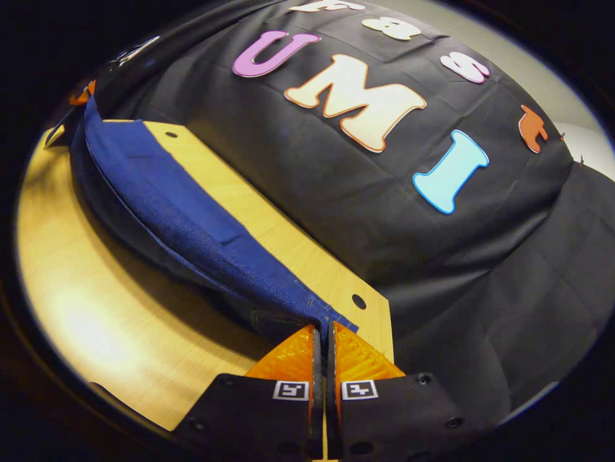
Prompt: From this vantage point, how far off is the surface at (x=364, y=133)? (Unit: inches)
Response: Somewhere near 18.4 in.

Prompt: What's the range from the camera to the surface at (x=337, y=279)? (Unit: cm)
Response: Depth: 55.4 cm.

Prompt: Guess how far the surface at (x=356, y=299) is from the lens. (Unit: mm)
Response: The depth is 528 mm.

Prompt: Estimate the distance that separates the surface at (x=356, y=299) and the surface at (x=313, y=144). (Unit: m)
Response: About 0.499 m, straight-line.

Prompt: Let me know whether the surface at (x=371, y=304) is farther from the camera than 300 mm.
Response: Yes.

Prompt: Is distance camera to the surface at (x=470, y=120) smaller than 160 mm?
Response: No.

